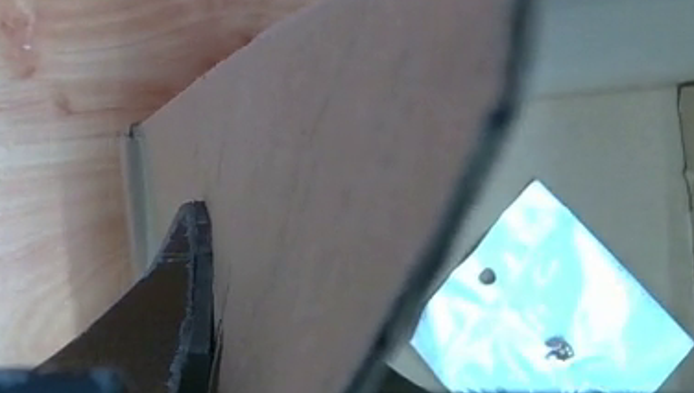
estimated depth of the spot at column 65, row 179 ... 299 millimetres
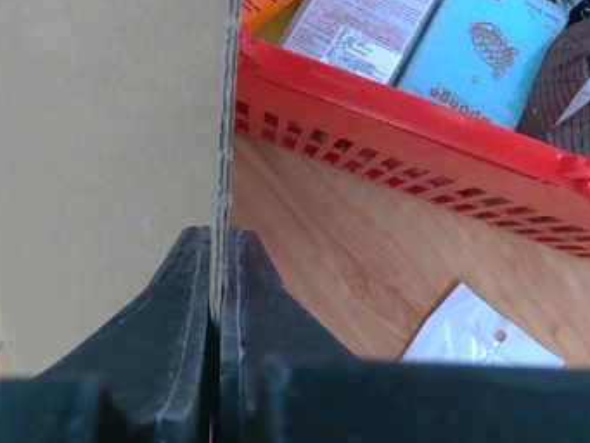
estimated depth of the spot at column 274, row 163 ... 525 millimetres
